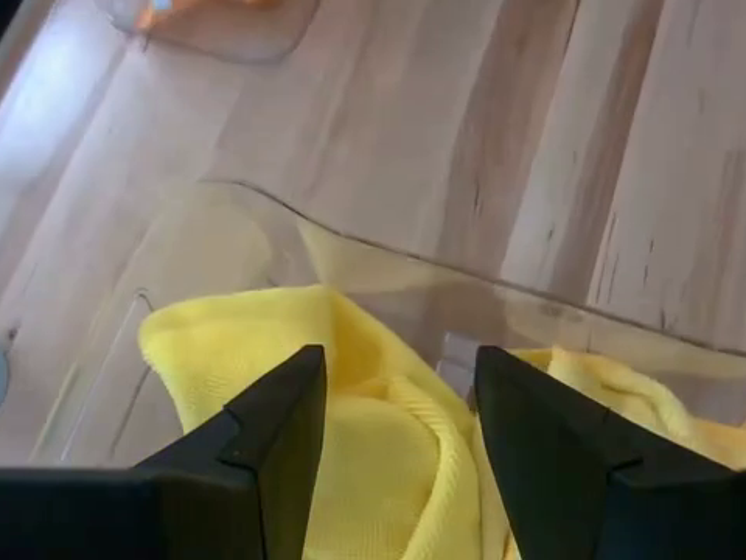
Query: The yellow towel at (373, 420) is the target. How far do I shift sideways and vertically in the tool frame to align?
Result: 0.006m to the left, 0.053m down
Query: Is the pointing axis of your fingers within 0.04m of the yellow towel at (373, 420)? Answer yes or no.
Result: no
